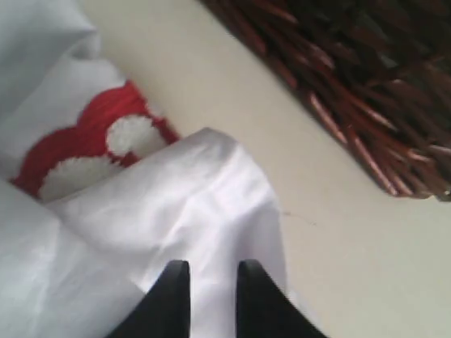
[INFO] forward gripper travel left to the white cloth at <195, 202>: 0.047 metres
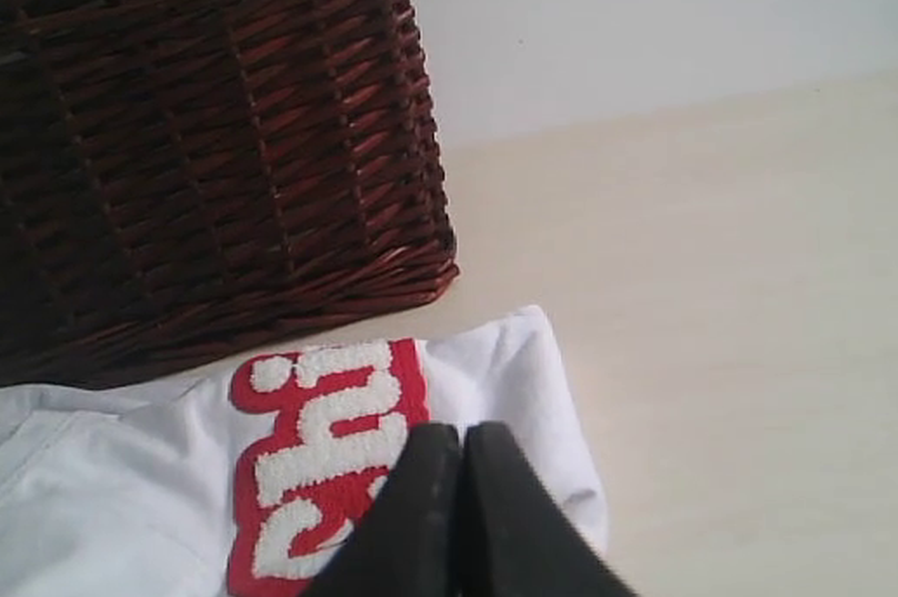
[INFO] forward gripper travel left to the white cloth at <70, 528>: 0.191 metres
